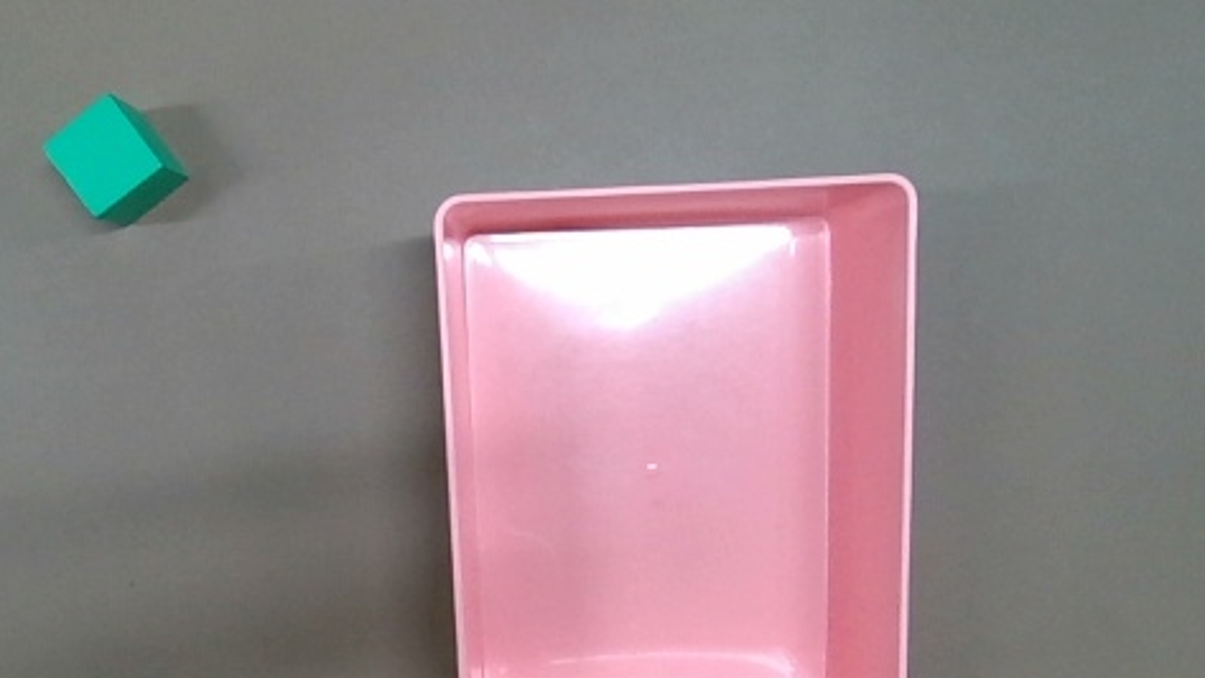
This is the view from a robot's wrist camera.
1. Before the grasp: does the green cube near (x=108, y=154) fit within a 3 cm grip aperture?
no
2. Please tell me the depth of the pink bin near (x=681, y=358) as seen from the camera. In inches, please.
24 in
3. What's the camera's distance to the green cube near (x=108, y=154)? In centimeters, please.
54 cm
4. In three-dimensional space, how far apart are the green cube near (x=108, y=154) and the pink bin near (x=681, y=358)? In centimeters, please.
35 cm
